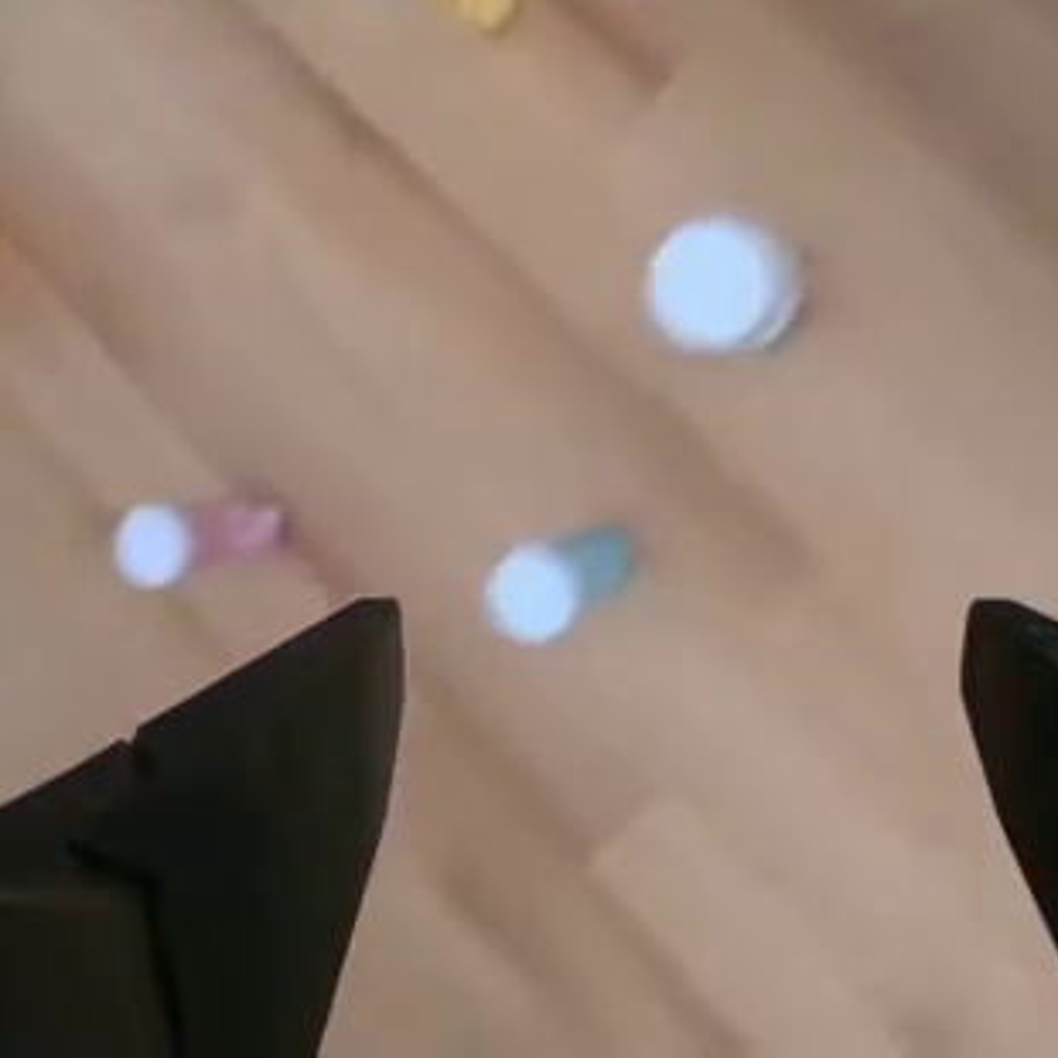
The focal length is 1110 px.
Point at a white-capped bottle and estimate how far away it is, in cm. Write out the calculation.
Location: (725, 281)
Edges: (723, 216), (723, 353)
Size in the image = 353 - 216 = 137 px
Physical size ~ 3.4 cm
Distance from the camera = focal length * physical size / size in the image = 1110 * 3.4 / 137 = 27.5 cm
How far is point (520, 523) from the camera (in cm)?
37.9
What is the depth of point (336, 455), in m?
0.401
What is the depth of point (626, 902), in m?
0.379
